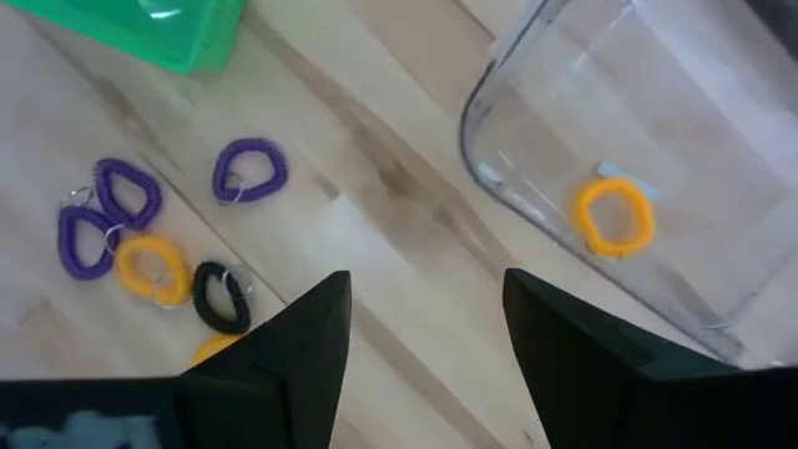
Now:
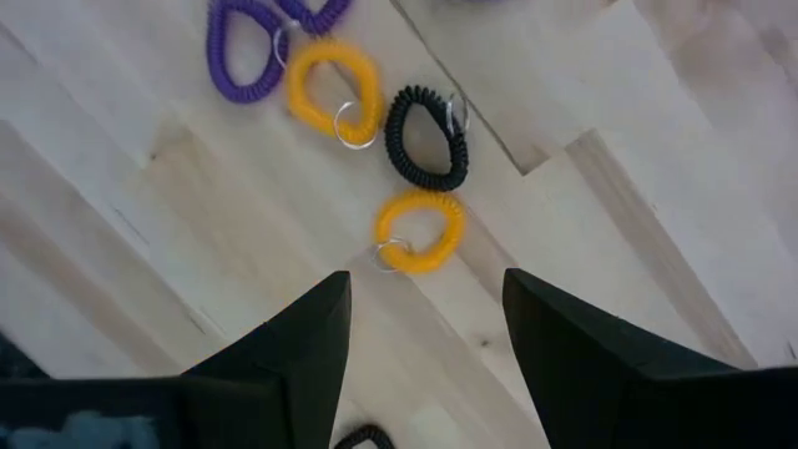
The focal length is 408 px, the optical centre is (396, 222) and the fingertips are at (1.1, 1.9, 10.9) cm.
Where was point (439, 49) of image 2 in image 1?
[224, 236]
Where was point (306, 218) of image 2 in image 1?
[141, 360]
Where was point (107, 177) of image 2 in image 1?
out of view
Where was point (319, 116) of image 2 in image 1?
[144, 286]
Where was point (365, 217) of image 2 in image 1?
[187, 356]
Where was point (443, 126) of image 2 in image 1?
[229, 290]
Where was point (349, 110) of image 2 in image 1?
[164, 282]
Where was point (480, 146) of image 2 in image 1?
[263, 301]
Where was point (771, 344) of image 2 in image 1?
[514, 437]
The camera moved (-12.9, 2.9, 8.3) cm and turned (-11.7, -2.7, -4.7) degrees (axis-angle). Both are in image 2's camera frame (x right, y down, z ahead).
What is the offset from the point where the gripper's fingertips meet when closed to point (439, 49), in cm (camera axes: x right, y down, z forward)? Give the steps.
Match in image 1: (224, 236)
Lens distortion: small
Corrected for the turn = (224, 236) rotated by (11.7, 2.7, 4.7) degrees = (246, 139)
Parallax in x = 246 - 439 = -193 px
Pixels from centre = 246 - 396 = -150 px
Depth = (focal length * move right - pixels from centre * move ahead) / parallax = (408 * (-12.9) - (-150) * 8.3) / (-193) = (-5263.2 - (-1245)) / (-193) = -4018.2 / (-193) = 20.8 cm
Right of the camera = (x - centre x) * depth / focal length = (439 - 396) * 20.8 / 408 = 2.2 cm
Down from the camera = (y - centre y) * depth / focal length = (49 - 222) * 20.8 / 408 = -8.8 cm
From the fingertips = (right, down, depth) - fingertips = (2.2, -8.8, 20.8) - (1.1, 1.9, 10.9) = (1.1, -10.7, 9.9) cm
Between the fingers? no
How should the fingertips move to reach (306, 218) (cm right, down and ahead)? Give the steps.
Match in image 1: (141, 360)
Lens distortion: small
Corrected for the turn = (141, 360) rotated by (11.7, 2.7, 4.7) degrees = (170, 251)
Parallax in x = 170 - 306 = -136 px
Pixels from centre = 170 - 396 = -226 px
Depth = (focal length * move right - pixels from centre * move ahead) / parallax = (408 * (-12.9) - (-226) * 8.3) / (-136) = (-5263.2 - (-1875.8)) / (-136) = -3387.4 / (-136) = 24.9 cm
Right of the camera = (x - centre x) * depth / focal length = (306 - 396) * 24.9 / 408 = -5.5 cm
Down from the camera = (y - centre y) * depth / focal length = (218 - 222) * 24.9 / 408 = -0.2 cm
From the fingertips = (right, down, depth) - fingertips = (-5.5, -0.2, 24.9) - (1.1, 1.9, 10.9) = (-6.6, -2.1, 14.0) cm
Between the fingers? no
